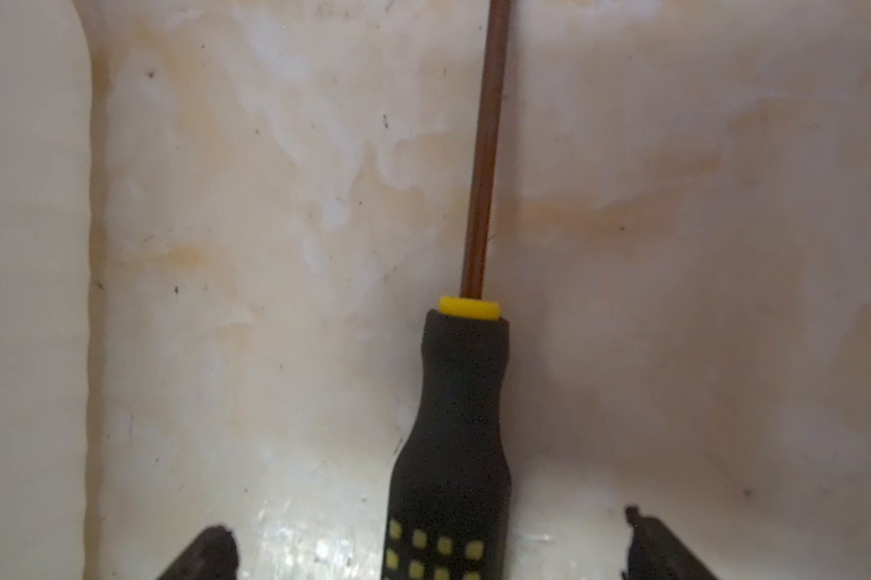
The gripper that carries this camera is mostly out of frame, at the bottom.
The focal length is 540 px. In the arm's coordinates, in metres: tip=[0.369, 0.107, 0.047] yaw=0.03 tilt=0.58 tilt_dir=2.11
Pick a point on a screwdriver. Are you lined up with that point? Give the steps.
Screwdriver: pixel (449, 487)
Spot straight below the gripper: (435, 552)
Gap right in the picture ≈ 0.001 m
Gap up in the picture ≈ 0.011 m
Picture right, in the arm's axes = (cos(yaw), sin(yaw)) = (cos(0.03), sin(0.03)) = (1.000, 0.030)
Picture up, in the arm's axes = (-sin(yaw), cos(yaw)) = (-0.030, 1.000)
Move = gap right × picture right + gap up × picture up = 0.001 × (1.000, 0.030) + 0.011 × (-0.030, 1.000) = (0.001, 0.011) m
Goal = tip + move = (0.369, 0.107) + (0.001, 0.011) = (0.370, 0.118) m
Length of the move = √(0.001² + 0.011²) = 0.011 m
Lined up (within 0.02 m)? 0.011 < 0.02, so yes
